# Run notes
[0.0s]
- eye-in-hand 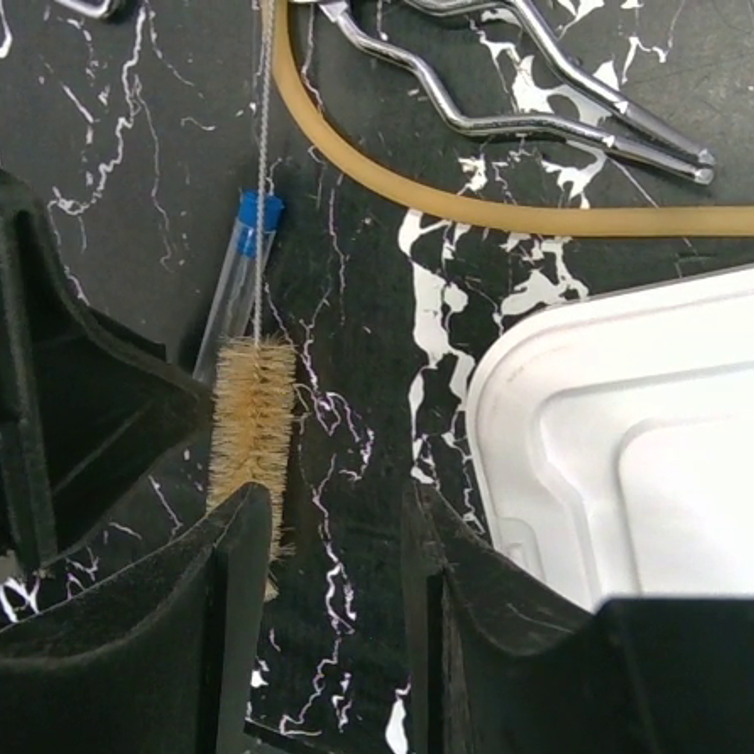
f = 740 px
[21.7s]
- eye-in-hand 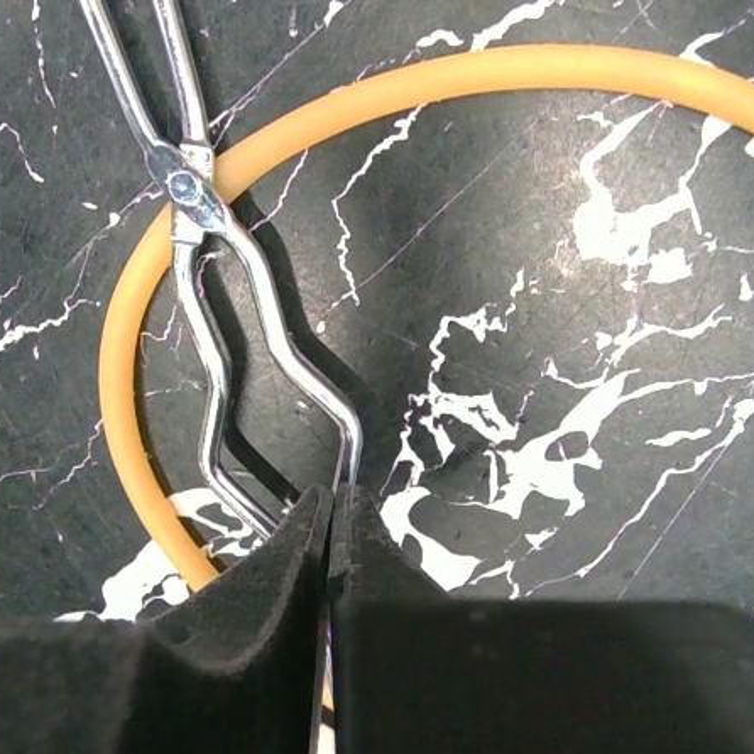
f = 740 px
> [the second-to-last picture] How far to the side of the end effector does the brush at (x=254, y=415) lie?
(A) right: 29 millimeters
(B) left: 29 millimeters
B
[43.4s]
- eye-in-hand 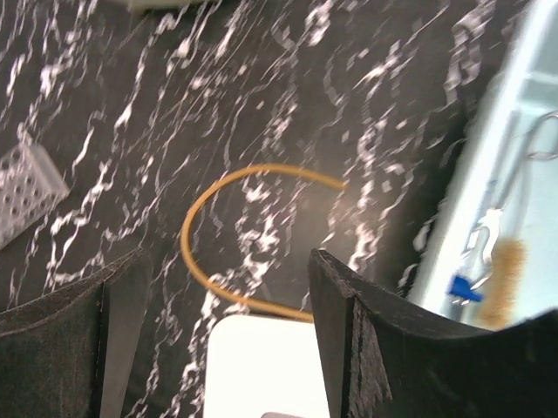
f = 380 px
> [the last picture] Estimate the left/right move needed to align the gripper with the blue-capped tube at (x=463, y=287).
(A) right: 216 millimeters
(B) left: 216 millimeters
A
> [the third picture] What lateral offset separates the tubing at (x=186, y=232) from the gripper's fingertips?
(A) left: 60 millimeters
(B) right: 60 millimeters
A
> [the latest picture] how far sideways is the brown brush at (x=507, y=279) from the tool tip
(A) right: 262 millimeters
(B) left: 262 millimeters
A
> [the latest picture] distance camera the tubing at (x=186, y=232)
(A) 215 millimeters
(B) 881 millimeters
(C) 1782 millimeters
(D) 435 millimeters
D
